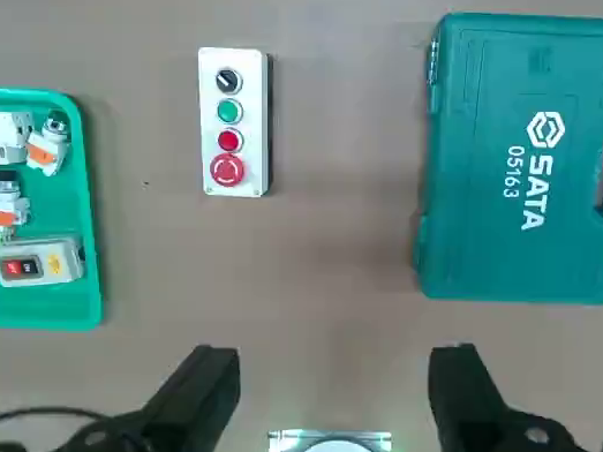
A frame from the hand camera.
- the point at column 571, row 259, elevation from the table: 0.076 metres
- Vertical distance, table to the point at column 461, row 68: 0.073 metres
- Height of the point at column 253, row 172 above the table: 0.071 metres
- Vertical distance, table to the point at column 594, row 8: 0.000 metres
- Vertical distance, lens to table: 0.591 metres
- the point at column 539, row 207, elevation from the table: 0.076 metres
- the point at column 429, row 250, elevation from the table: 0.072 metres
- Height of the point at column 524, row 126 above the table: 0.075 metres
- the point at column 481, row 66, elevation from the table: 0.074 metres
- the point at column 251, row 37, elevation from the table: 0.000 metres
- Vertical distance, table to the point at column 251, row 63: 0.067 metres
